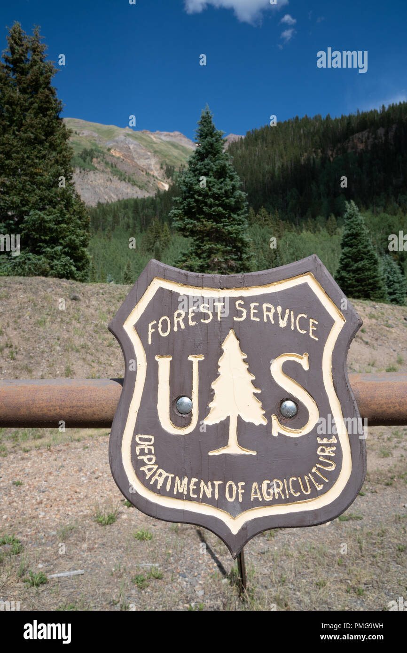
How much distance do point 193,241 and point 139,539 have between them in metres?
14.7

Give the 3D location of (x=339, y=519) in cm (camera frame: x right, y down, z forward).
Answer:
(134, 192, 376)

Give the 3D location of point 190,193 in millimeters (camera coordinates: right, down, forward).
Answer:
(-585, -6005, 17141)

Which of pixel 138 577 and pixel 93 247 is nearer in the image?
pixel 138 577

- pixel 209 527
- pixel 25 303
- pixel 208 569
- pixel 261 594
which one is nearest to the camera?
pixel 209 527

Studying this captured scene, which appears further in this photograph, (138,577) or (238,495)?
(138,577)

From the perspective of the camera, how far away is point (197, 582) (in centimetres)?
282

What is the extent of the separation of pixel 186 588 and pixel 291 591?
75cm

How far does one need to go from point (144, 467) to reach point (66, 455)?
608cm

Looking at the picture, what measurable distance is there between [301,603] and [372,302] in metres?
19.0

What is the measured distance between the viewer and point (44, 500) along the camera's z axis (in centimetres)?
455

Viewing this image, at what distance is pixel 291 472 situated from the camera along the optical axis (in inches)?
50.7

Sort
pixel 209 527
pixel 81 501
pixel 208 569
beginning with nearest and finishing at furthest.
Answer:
1. pixel 209 527
2. pixel 208 569
3. pixel 81 501

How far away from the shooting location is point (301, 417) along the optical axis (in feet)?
4.26

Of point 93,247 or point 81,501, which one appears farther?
point 93,247

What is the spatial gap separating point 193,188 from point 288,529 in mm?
15396

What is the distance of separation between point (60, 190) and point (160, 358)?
16.4 m

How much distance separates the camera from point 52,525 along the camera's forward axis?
152 inches

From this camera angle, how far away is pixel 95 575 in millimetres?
2879

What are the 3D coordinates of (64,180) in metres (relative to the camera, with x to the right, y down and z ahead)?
(-5.74, -6.03, 15.60)

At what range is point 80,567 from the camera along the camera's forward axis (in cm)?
299

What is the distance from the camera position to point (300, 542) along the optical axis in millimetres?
3299

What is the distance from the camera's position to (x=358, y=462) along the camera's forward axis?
49.9 inches
